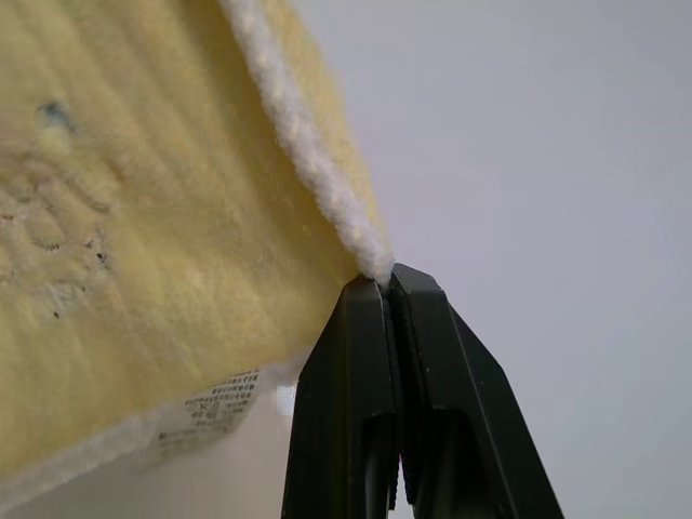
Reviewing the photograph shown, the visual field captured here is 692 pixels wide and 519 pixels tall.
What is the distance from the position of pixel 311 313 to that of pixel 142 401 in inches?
2.25

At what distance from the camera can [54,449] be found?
0.404ft

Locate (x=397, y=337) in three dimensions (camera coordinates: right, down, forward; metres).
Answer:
(0.010, 0.014, 0.075)

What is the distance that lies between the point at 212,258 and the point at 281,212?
0.072ft

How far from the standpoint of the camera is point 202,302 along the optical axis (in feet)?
0.343

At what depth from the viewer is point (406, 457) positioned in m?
0.071

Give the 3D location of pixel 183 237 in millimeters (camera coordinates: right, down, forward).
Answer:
(-38, -5, 104)

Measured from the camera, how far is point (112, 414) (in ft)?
0.389

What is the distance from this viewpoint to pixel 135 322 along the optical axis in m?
0.110

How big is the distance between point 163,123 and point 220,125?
0.042 ft

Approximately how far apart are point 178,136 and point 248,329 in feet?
0.156

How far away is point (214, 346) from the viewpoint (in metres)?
0.106

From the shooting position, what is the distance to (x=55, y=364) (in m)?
0.119

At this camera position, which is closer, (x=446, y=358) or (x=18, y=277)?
(x=446, y=358)

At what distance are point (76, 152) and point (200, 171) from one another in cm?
3.0

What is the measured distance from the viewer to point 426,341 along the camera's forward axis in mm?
69

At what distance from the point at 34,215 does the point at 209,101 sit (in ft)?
0.178

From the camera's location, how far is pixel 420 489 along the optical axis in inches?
2.69

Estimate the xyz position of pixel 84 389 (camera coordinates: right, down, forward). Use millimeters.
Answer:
(-72, 37, 119)

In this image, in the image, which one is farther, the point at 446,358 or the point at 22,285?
the point at 22,285
